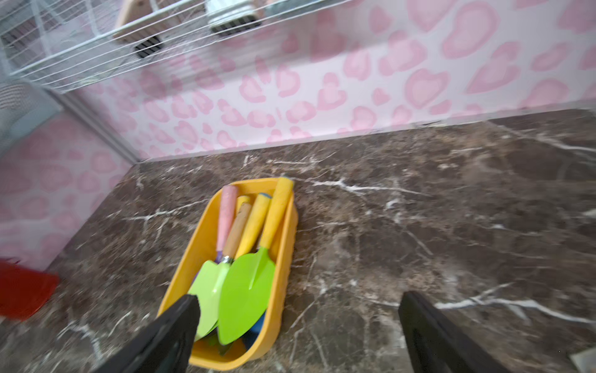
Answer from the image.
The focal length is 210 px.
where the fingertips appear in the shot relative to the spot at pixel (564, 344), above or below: above
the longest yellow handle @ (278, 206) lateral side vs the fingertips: left
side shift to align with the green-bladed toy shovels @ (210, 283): left: 5.0 inches
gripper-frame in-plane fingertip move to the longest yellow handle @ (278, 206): left: 1.1 inches, down: 3.0 inches
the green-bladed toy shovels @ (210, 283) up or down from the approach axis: down
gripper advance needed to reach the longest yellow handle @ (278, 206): 8.1 inches
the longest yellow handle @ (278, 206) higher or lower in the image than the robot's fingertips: higher
